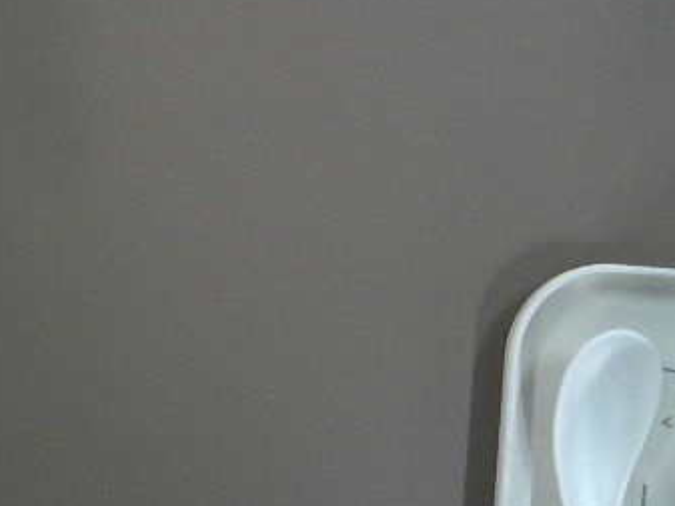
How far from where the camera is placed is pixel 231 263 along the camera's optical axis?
0.313 m

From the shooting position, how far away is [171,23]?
305 millimetres

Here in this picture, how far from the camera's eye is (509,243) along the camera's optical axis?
1.092 feet

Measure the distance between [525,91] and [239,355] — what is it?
0.137 metres

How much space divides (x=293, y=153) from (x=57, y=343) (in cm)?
10.1

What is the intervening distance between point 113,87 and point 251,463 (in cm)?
13.4

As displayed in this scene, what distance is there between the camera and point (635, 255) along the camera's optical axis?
34.3 cm

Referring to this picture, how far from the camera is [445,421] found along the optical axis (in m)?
0.331

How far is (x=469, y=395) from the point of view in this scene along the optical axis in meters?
0.332

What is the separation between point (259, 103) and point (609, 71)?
128 millimetres

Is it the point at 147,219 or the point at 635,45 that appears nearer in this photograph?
the point at 147,219

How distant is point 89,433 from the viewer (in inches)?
12.08

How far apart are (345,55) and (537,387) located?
0.133 metres

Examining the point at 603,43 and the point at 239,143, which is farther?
the point at 603,43

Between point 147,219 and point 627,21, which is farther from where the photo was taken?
point 627,21

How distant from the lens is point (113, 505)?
1.015ft

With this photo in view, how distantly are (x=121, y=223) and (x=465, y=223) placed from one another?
0.119 metres

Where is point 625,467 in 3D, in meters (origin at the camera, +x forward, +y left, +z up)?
(0.330, -0.099, -0.073)

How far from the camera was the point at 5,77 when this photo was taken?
11.63 inches

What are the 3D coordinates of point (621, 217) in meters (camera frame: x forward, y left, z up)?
(0.341, -0.102, 0.013)

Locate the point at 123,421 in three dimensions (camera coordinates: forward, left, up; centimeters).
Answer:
(30.9, 7.1, -5.6)
